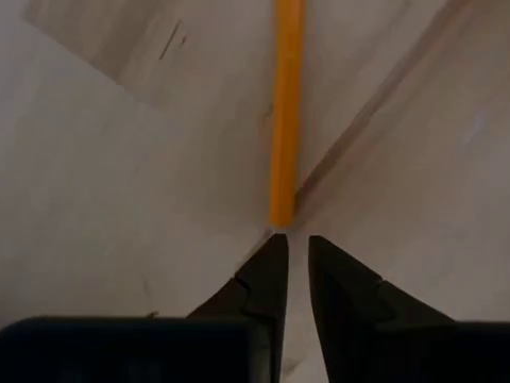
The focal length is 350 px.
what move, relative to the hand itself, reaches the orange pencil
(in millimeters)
left by 4 mm; up by 67 mm; forward by 10 mm
